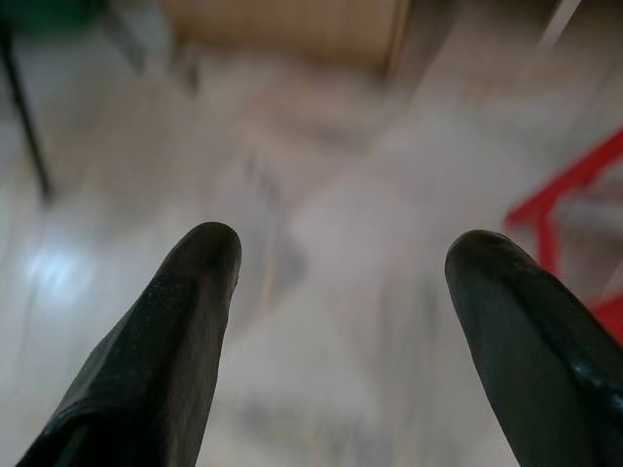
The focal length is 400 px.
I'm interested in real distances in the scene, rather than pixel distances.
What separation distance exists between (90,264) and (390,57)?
767mm

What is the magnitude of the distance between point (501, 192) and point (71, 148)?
37.89 inches

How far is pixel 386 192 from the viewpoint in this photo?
32.94 inches

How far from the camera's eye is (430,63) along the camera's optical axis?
973 millimetres

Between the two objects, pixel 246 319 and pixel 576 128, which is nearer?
pixel 246 319

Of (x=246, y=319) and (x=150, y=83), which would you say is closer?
(x=246, y=319)

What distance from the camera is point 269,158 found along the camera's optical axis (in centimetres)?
86.9

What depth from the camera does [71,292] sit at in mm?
772

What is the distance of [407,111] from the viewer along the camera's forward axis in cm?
91.3

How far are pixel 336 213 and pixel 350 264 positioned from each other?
11.3 cm

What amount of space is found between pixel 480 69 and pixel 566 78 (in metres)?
0.202

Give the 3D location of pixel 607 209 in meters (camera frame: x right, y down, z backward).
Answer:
(0.619, -0.052, -0.828)

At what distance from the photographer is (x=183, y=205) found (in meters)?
0.830

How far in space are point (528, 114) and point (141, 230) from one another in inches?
35.28

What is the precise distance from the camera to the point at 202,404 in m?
0.075

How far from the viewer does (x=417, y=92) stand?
36.82 inches

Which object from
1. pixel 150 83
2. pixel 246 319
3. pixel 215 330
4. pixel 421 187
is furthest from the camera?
pixel 150 83

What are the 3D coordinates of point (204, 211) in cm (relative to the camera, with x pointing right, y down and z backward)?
(-23.0, -4.6, -82.3)

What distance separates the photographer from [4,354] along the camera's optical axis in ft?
2.396

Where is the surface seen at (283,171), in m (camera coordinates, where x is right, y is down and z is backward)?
(-0.068, -0.135, -0.856)

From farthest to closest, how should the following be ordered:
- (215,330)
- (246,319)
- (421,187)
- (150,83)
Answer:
(150,83) > (421,187) > (246,319) > (215,330)

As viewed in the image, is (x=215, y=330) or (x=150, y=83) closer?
(x=215, y=330)

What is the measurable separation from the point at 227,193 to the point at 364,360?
438 millimetres
